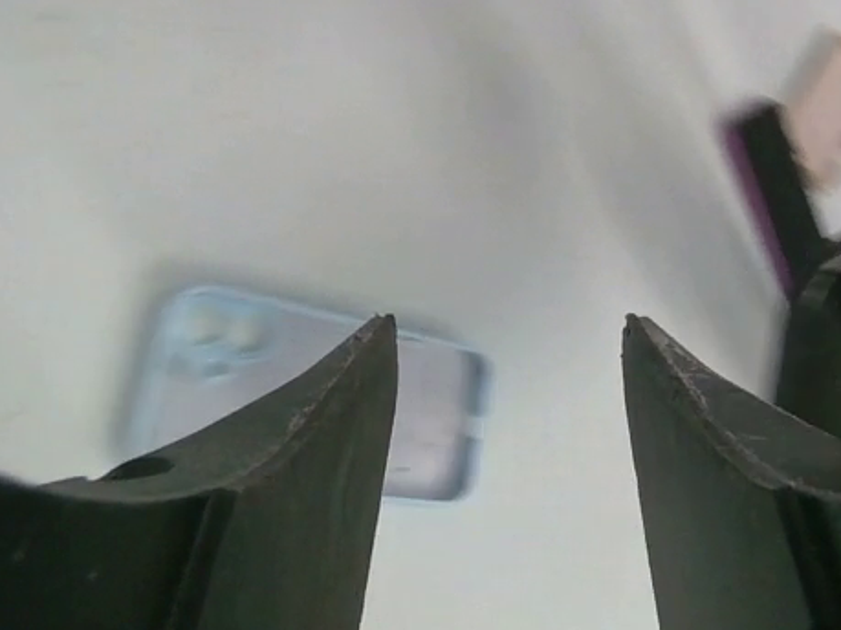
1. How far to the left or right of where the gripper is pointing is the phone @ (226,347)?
left: 11.6 centimetres
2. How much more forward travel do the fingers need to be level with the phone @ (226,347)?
roughly 6.6 centimetres
